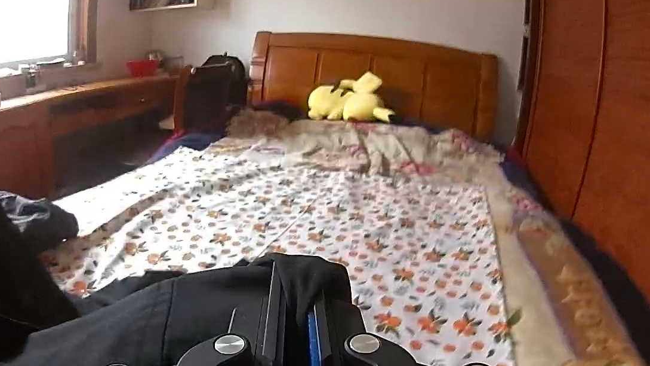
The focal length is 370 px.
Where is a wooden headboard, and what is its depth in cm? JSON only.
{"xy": [431, 84], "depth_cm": 194.8}
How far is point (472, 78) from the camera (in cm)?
188.3
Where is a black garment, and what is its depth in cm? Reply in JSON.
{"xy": [46, 225], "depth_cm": 65.4}
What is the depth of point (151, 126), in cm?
200.2
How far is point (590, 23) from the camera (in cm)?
86.7
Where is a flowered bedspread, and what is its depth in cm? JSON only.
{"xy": [461, 270], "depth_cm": 71.1}
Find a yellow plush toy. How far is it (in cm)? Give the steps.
Pixel: (354, 100)
Edges: (310, 95), (379, 96)
Span in pixels = √((379 − 310)² + (96 − 95)²) = 69 px
Real span ≈ 37.7 cm
Depth = focal length × real span ÷ span in pixels = 370 × 37.7 ÷ 69 = 202.2 cm
